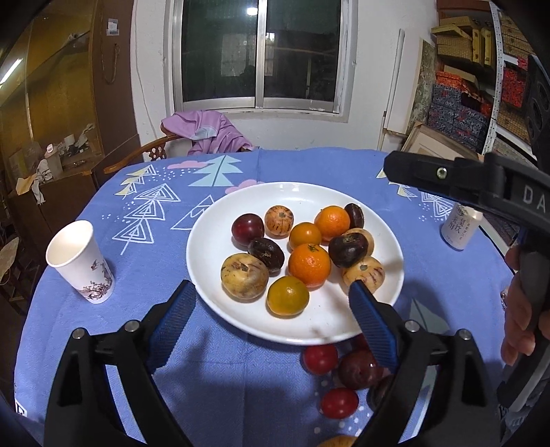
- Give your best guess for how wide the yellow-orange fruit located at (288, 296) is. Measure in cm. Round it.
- 4 centimetres
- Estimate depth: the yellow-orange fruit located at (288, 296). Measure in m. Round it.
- 0.18 metres
